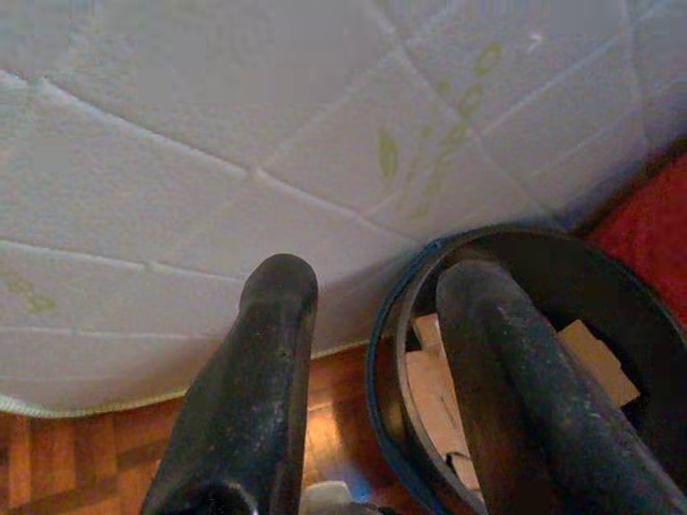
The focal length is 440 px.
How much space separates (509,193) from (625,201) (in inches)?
6.34

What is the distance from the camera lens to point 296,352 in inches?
2.75

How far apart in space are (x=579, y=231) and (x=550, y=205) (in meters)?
0.13

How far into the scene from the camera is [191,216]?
255mm

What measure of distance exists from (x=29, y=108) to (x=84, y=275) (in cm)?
13.5

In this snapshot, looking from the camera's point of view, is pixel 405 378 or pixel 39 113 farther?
pixel 405 378

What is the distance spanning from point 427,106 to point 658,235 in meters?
0.29

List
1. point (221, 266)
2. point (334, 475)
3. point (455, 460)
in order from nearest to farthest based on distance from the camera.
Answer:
point (221, 266) < point (455, 460) < point (334, 475)

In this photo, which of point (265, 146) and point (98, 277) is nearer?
point (265, 146)

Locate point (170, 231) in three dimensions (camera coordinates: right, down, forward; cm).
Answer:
(-10.6, -1.6, 26.1)

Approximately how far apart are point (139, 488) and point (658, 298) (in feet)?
2.01

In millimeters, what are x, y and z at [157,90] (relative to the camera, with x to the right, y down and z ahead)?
(-77, -68, 177)

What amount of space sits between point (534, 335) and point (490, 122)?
0.24 meters

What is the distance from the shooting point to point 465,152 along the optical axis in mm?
298

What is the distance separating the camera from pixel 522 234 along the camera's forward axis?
440 millimetres

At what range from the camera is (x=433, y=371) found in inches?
18.81

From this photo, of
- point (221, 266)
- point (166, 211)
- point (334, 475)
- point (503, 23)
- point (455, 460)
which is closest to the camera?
point (503, 23)

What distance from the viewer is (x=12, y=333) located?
30.9 centimetres

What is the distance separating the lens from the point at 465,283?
0.299 ft

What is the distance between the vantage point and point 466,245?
1.377 feet

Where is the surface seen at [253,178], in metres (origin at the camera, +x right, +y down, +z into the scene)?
(-0.052, -0.044, 0.245)

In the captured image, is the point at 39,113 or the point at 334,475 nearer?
the point at 39,113

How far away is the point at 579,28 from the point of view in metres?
0.23
